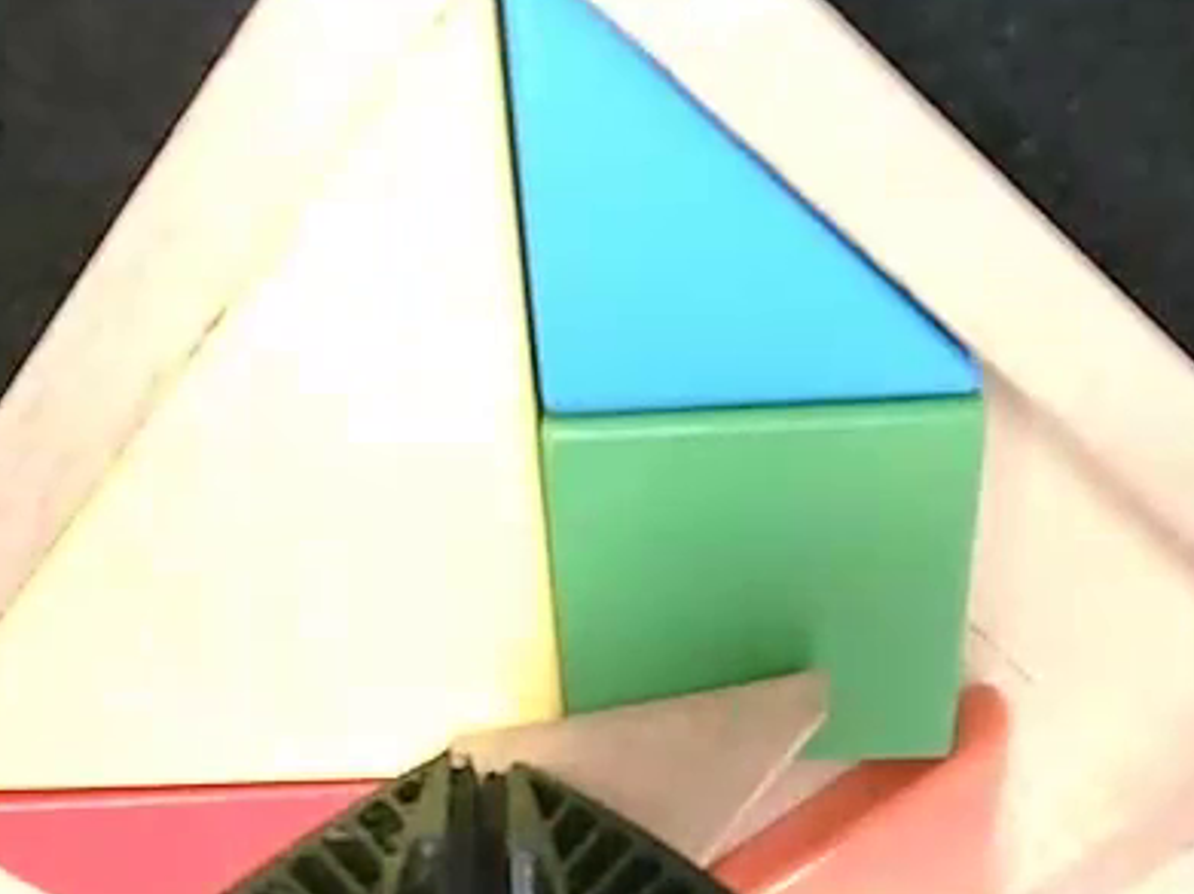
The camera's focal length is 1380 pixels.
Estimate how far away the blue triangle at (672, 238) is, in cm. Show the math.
Actual size: about 2.4 cm
Endpoints: (541, 380), (751, 154)
Apparent size = sqrt((751 - 541)^2 + (380 - 154)^2) = 309 px
Depth = focal length * actual size / apparent size = 1380 * 2.4 / 309 = 10.7 cm
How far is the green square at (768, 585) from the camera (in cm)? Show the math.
Actual size: about 3.7 cm
Endpoints: (556, 596), (968, 575)
Apparent size = sqrt((968 - 556)^2 + (596 - 575)^2) = 413 px
Depth = focal length * actual size / apparent size = 1380 * 3.7 / 413 = 12.4 cm
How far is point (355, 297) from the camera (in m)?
0.114
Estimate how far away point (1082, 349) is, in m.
0.114
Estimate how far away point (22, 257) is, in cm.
11.4
